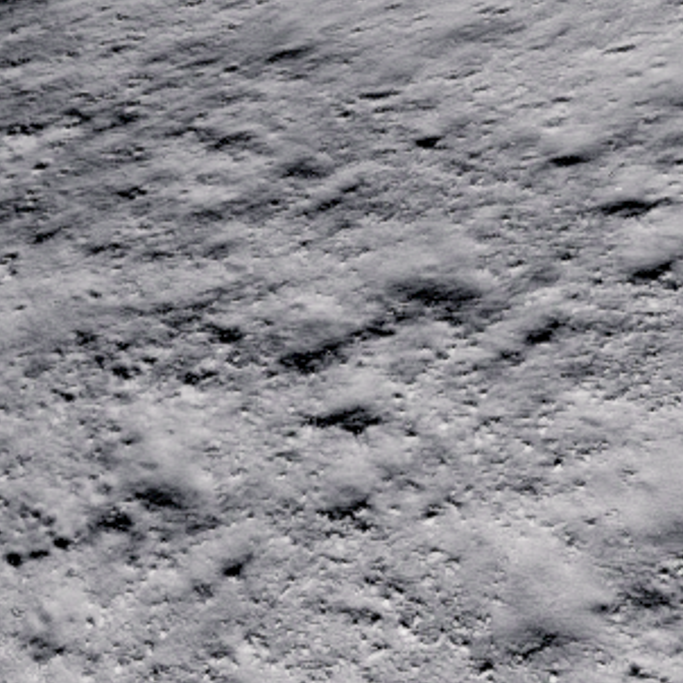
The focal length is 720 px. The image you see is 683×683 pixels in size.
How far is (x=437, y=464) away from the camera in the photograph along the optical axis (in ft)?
25.4

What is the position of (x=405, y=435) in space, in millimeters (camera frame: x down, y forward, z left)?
(977, 8083, -660)

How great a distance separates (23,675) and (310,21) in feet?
42.8

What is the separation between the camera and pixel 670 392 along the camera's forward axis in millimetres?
7335

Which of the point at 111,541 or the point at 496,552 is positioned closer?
the point at 496,552

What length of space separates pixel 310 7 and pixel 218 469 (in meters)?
11.3

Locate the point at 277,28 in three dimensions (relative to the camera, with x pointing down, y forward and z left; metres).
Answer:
(-7.07, 15.57, 1.49)

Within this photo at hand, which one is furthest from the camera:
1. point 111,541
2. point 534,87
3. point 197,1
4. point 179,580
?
point 197,1

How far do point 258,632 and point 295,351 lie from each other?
3394 mm

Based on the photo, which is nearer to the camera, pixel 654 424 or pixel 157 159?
pixel 654 424

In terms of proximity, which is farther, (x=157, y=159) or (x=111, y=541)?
(x=157, y=159)

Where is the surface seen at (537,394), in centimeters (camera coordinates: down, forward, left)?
(51, 782, -200)

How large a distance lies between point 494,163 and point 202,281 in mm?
4593

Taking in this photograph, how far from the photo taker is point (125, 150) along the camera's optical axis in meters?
14.5

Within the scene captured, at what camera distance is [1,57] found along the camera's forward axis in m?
21.7

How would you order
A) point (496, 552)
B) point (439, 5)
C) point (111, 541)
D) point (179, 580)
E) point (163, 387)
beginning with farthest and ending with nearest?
point (439, 5), point (163, 387), point (111, 541), point (179, 580), point (496, 552)

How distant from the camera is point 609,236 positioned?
28.5 ft

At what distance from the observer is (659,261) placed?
8.24 m

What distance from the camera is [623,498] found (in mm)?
6919

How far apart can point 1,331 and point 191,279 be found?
355cm

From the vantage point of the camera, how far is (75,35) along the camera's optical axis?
20.8 metres

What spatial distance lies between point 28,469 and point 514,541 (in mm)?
6315

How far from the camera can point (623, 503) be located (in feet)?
22.6
